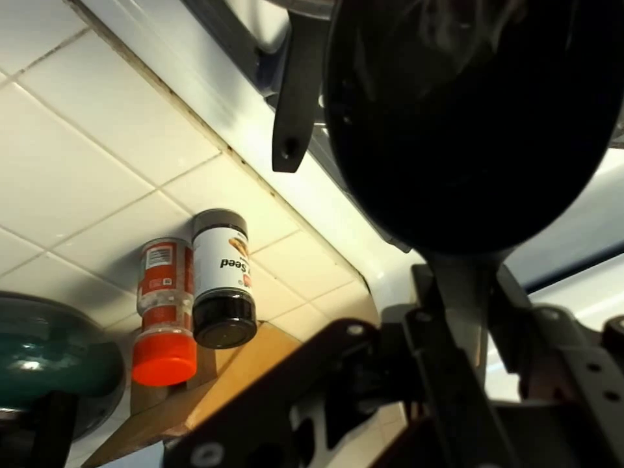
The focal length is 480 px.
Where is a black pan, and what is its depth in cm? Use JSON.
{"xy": [472, 114], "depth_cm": 16.5}
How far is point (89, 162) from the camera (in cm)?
33.3
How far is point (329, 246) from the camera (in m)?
0.493
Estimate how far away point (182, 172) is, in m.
0.360
